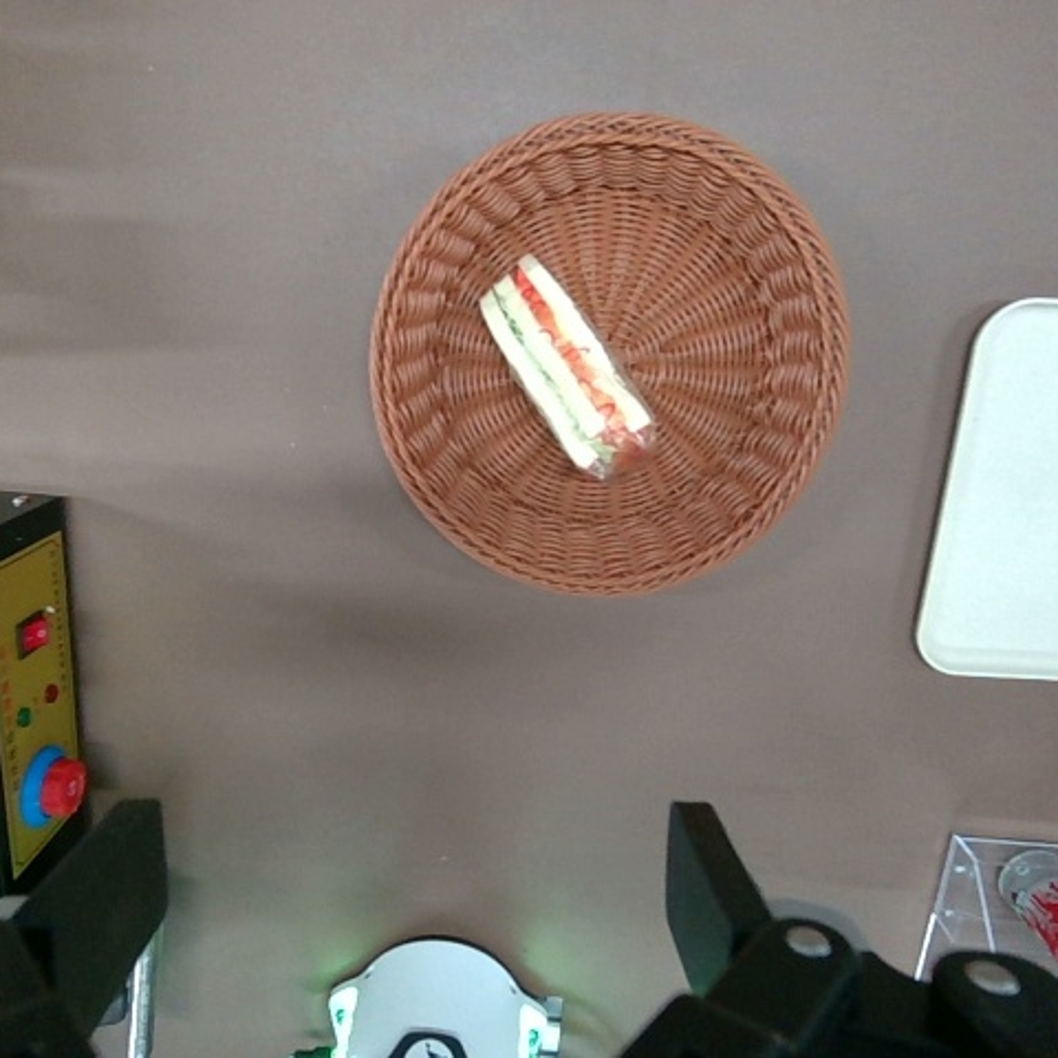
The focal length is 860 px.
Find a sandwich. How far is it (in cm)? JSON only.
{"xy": [565, 364], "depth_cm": 48.8}
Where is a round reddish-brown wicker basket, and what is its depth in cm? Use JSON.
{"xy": [437, 439], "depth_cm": 57.5}
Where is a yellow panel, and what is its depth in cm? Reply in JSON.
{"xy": [18, 682], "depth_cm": 57.7}
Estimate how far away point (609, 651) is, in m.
0.639
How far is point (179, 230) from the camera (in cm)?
56.7
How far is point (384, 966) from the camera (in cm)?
70.2
